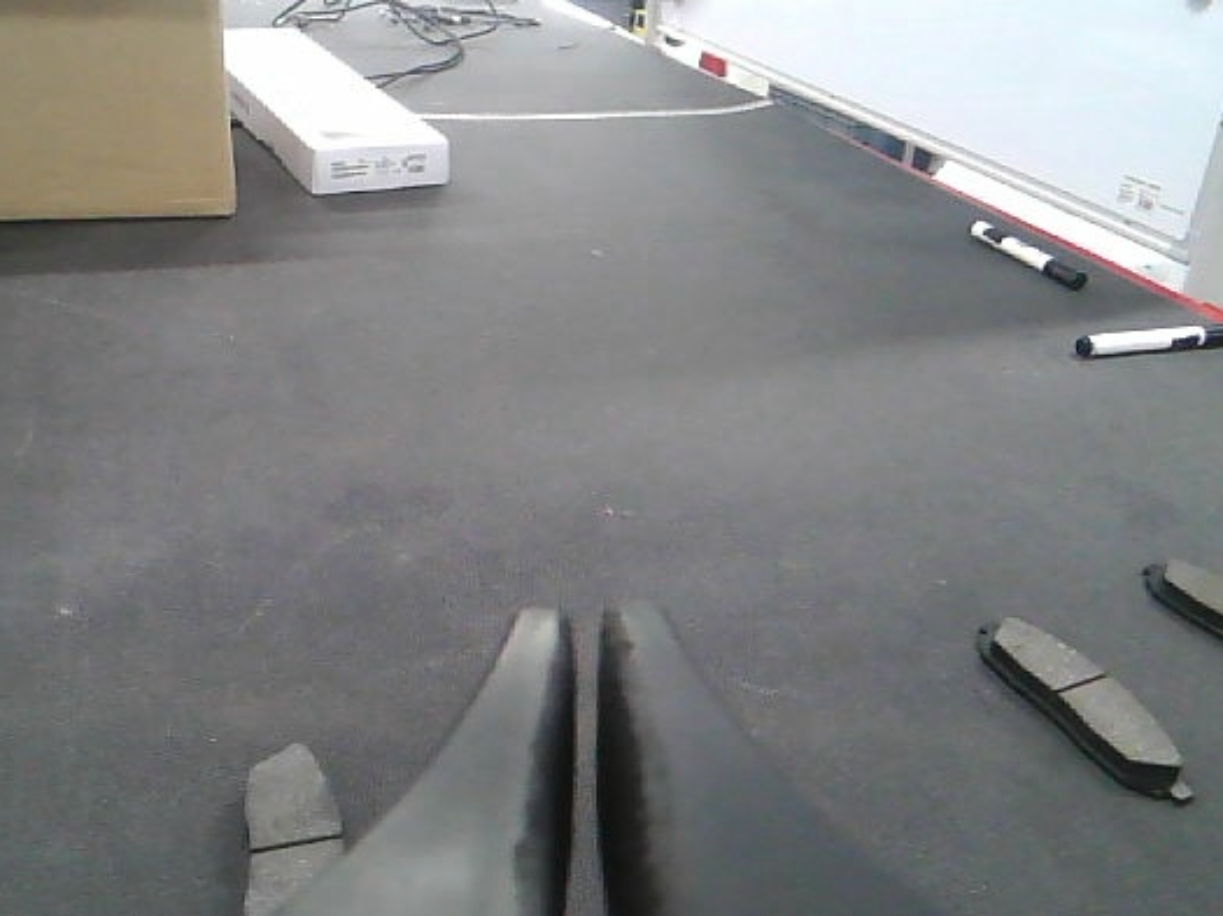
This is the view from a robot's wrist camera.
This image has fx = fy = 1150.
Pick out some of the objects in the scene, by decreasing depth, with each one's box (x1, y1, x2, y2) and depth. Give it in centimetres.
- long white box: [226, 28, 450, 196], 116.0 cm
- black and white marker: [969, 221, 1088, 291], 106.4 cm

